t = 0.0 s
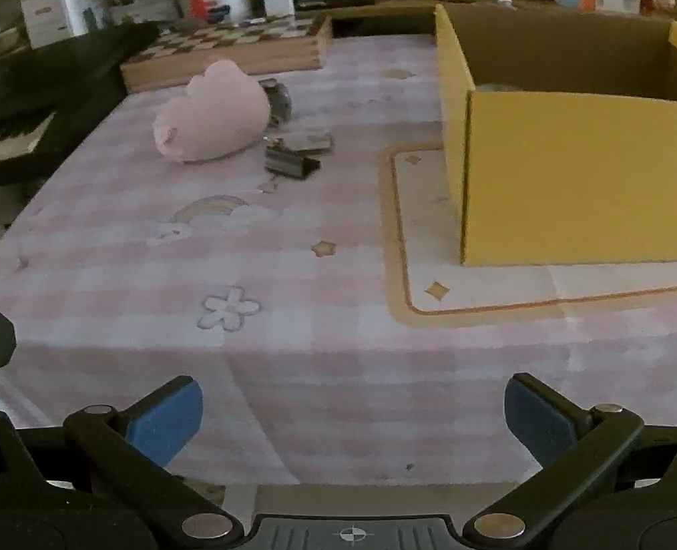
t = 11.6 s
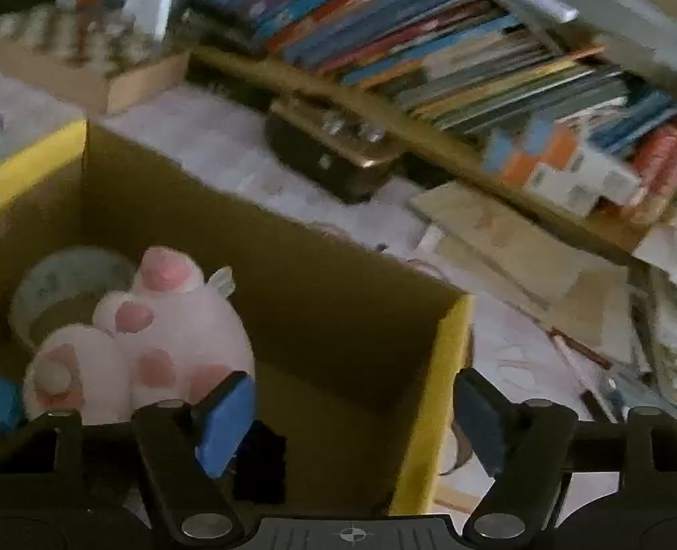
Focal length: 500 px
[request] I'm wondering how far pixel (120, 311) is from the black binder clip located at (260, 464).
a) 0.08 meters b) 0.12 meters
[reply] b
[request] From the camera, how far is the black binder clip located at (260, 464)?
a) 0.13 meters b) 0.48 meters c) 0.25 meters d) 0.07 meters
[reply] c
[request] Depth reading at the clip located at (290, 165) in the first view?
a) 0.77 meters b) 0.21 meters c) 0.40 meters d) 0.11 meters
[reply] c
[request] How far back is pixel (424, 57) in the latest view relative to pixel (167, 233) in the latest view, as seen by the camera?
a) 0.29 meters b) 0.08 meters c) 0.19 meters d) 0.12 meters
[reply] a
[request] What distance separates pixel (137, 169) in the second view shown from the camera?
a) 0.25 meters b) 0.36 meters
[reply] a
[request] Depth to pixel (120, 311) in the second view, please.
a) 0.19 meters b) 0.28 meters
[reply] a
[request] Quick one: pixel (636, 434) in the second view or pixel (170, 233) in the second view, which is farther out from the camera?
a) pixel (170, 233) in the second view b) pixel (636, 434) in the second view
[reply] a
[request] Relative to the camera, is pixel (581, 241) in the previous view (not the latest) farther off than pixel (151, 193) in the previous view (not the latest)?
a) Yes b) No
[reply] b
